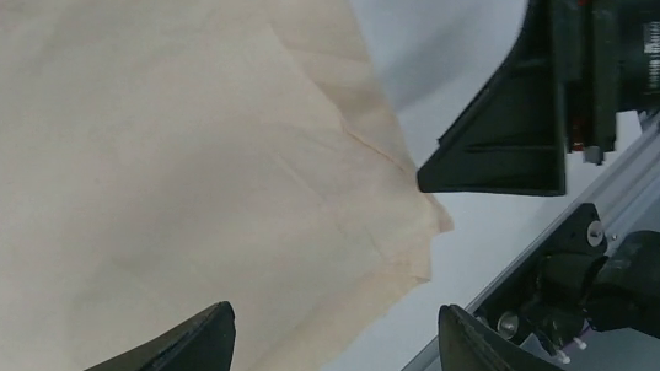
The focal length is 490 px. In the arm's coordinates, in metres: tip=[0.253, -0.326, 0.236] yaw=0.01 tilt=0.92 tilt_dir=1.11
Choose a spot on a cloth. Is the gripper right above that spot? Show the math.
Cloth: at (182, 140)
Going straight down, the gripper lands at: (190, 253)
Gap right in the picture: about -0.004 m
Gap up in the picture: about 0.077 m
Picture right, in the arm's axes = (cos(yaw), sin(yaw)) = (cos(0.01), sin(0.01)) = (1.000, 0.010)
Picture up, in the arm's axes = (-sin(yaw), cos(yaw)) = (-0.010, 1.000)
Move = gap right * picture right + gap up * picture up = -0.004 * (1.000, 0.010) + 0.077 * (-0.010, 1.000) = (-0.005, 0.077) m
Goal = tip + move = (0.253, -0.326) + (-0.005, 0.077) = (0.248, -0.249) m
Length of the move = sqrt((-0.005)^2 + 0.077^2) = 0.077 m
Lined up (within 0.02 m)? 0.077 >= 0.02, so no
